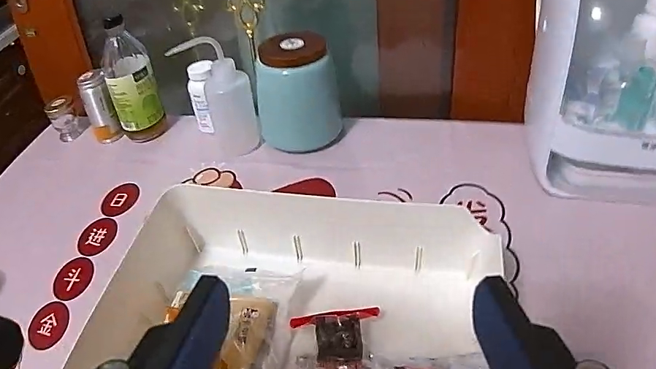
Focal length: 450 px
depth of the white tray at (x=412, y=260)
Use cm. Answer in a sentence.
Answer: The z-distance from the camera to the white tray at (x=412, y=260) is 42.0 cm.
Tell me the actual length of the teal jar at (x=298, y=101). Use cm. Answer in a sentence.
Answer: The estimate for the length of the teal jar at (x=298, y=101) is 15.5 cm.
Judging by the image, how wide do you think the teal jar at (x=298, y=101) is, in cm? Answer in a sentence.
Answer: The width across the teal jar at (x=298, y=101) works out to 10.2 cm.
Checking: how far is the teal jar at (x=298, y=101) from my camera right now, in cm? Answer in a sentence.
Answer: The teal jar at (x=298, y=101) is at a depth of 54.3 cm.
